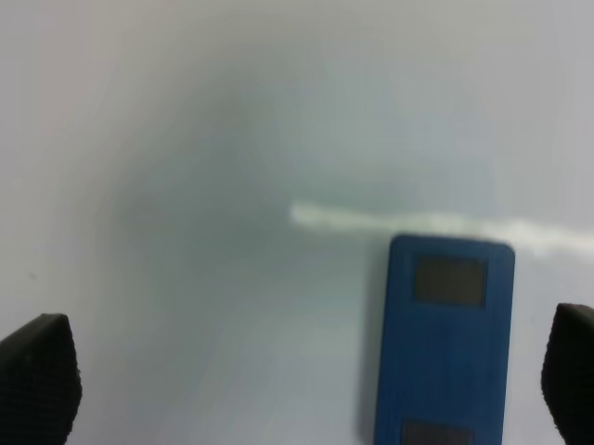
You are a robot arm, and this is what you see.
gripper axis vs the eraser at pixel column 445, row 344: inside 4 cm?
a: No b: Yes
a: No

gripper pushed 20 cm where it points... still short of the eraser at pixel column 445, row 344?
a: Yes b: No
b: No

